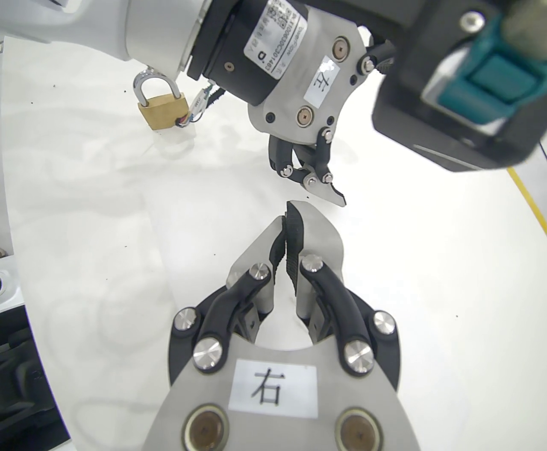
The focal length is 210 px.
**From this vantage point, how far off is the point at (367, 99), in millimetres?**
280 millimetres

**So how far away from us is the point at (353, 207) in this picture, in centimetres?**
22.5 centimetres

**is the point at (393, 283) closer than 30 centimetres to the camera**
yes

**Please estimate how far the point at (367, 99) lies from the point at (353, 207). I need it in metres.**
0.165 metres

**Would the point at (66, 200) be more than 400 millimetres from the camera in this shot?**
no

